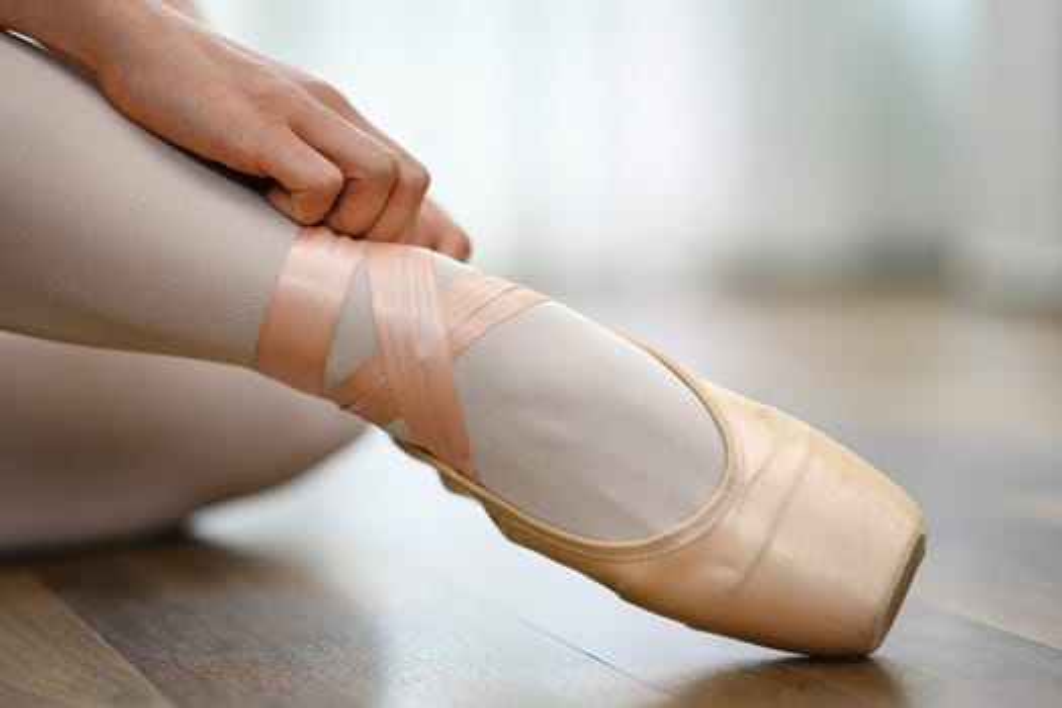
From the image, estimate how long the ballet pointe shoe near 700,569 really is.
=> 250 millimeters
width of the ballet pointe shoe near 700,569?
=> 80 millimeters
